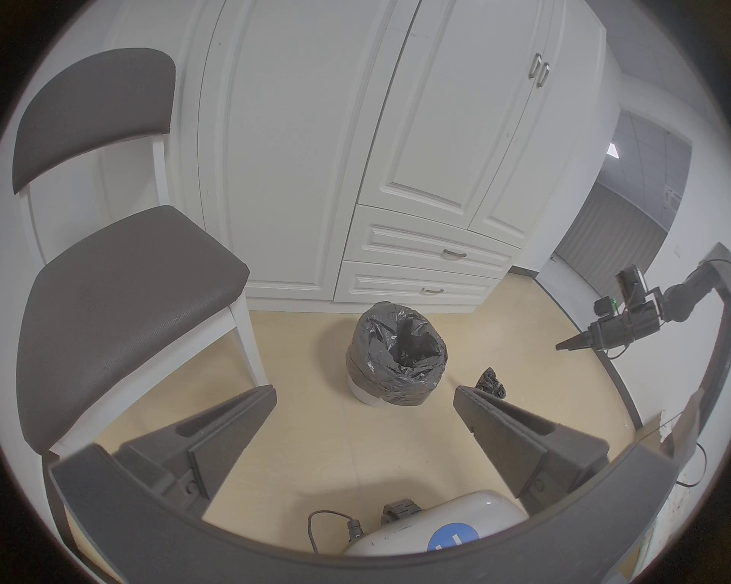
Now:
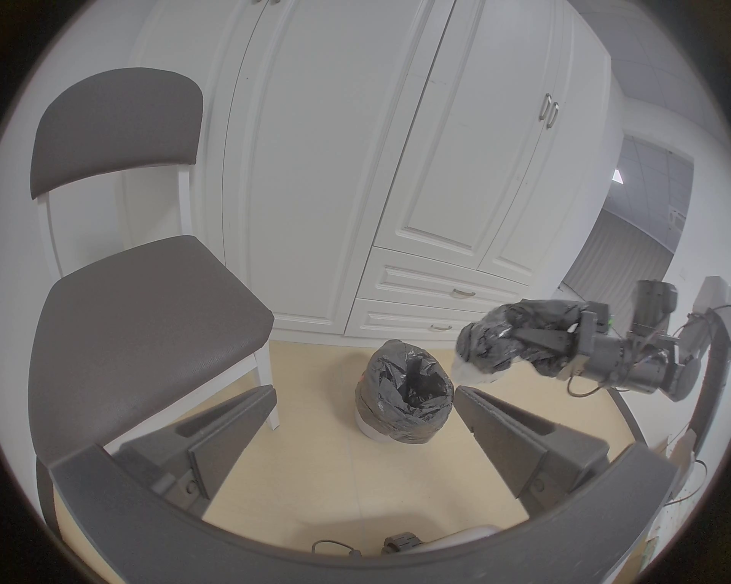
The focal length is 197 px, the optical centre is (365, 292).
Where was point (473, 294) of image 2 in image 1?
[464, 255]
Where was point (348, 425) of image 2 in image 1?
[342, 391]
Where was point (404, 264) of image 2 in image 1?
[391, 223]
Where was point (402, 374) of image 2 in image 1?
[393, 335]
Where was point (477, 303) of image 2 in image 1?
[468, 265]
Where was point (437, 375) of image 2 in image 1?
[429, 334]
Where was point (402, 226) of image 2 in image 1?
[387, 182]
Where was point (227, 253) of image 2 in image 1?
[207, 222]
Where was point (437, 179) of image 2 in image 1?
[422, 132]
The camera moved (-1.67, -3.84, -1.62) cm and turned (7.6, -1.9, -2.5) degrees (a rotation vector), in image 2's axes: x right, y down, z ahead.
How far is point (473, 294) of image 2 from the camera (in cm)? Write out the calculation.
Same point in image 1: (464, 255)
Lens distortion: too large to triangulate
Depth ~ 70.2 cm
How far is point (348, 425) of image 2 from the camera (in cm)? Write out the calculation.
Same point in image 1: (342, 391)
Lens distortion: too large to triangulate
Depth ~ 53.4 cm
